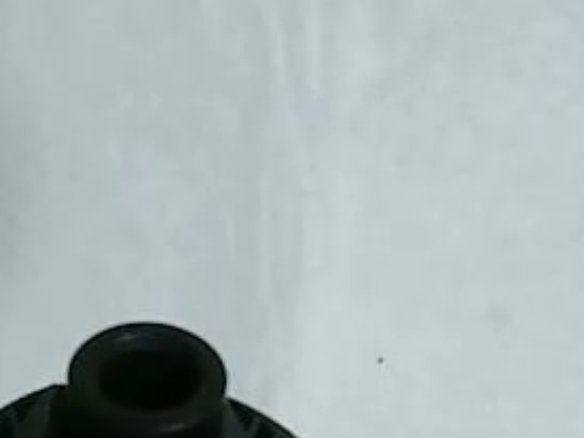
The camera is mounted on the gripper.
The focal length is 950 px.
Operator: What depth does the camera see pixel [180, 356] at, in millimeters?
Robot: 129 millimeters or so.
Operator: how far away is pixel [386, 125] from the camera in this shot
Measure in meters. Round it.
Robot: Roughly 0.19 meters from the viewpoint.
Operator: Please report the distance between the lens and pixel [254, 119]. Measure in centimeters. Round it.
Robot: The camera is 18 centimeters from pixel [254, 119].
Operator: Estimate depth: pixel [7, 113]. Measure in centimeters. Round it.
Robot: I'd estimate 18 centimeters.
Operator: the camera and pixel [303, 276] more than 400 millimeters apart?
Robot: No
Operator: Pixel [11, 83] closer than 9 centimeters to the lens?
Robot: No
